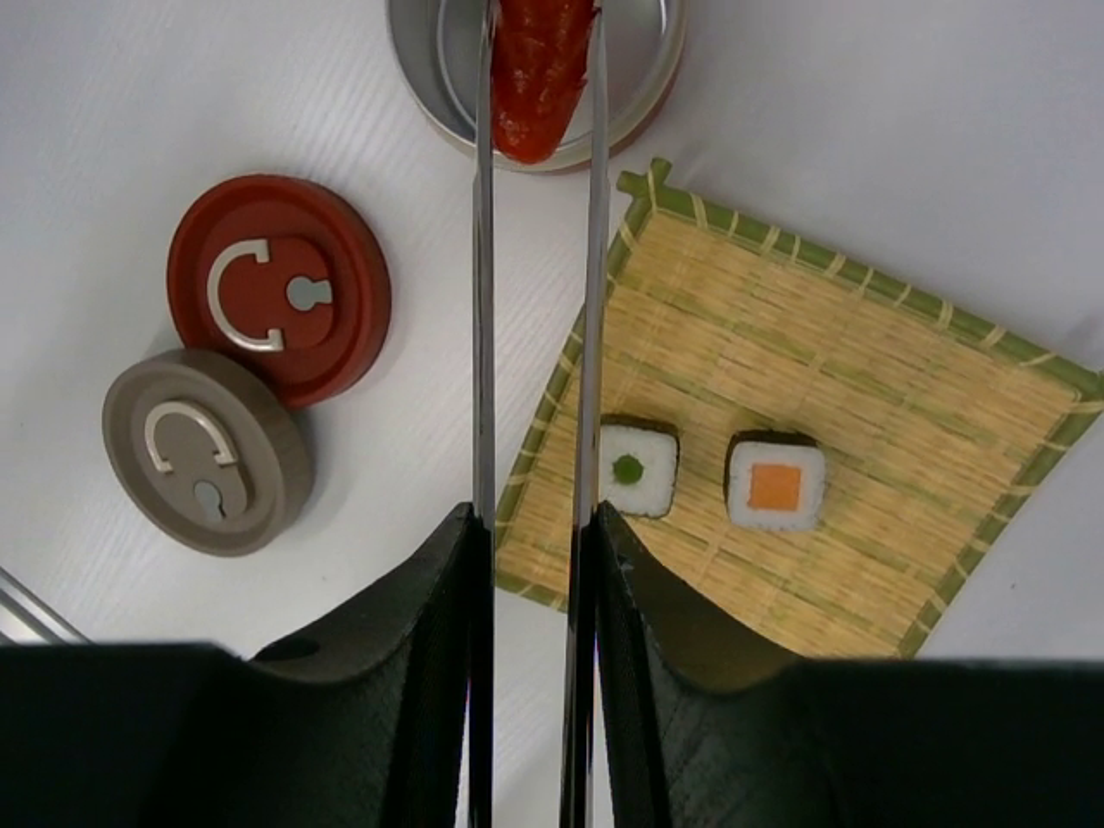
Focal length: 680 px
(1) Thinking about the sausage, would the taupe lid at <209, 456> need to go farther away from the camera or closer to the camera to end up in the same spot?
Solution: closer
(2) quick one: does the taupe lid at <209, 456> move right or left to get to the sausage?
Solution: right
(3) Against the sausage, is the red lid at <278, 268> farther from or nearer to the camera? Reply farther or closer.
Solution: farther
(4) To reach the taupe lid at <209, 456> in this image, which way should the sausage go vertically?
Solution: down
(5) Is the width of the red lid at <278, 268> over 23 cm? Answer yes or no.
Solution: no
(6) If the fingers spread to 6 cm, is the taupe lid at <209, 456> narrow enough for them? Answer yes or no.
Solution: no
